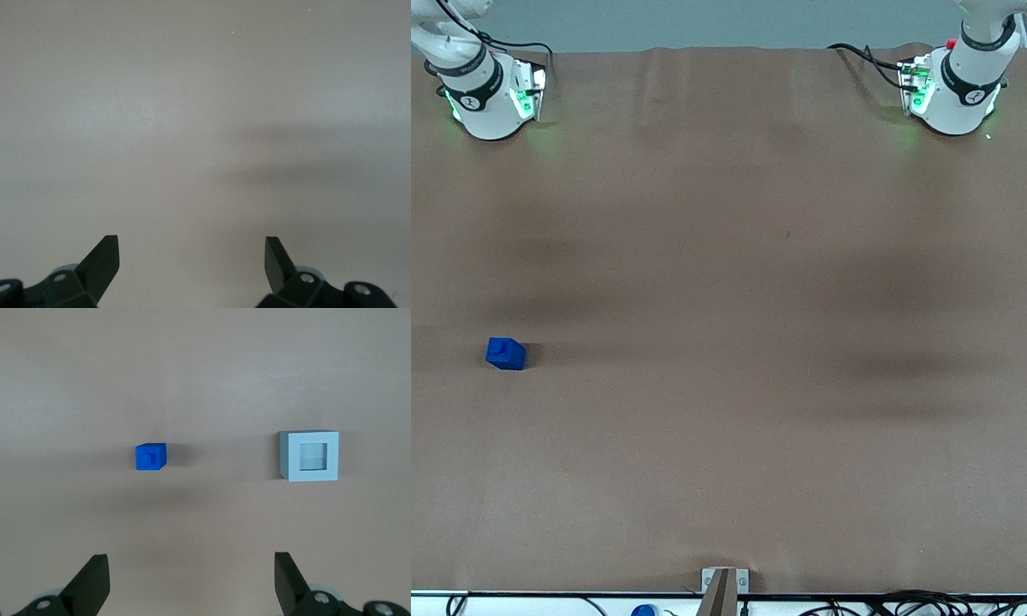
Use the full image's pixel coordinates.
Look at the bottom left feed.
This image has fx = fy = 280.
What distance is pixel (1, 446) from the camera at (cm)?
Roughly 61.6 cm.
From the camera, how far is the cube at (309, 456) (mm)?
517 mm.
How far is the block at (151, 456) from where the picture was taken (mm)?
529 mm, roughly.
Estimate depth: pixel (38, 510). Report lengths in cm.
It's 63.7 cm away.
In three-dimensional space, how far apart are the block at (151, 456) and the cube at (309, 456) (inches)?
Somewhere around 11.7 in.
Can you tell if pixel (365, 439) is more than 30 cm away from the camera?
yes
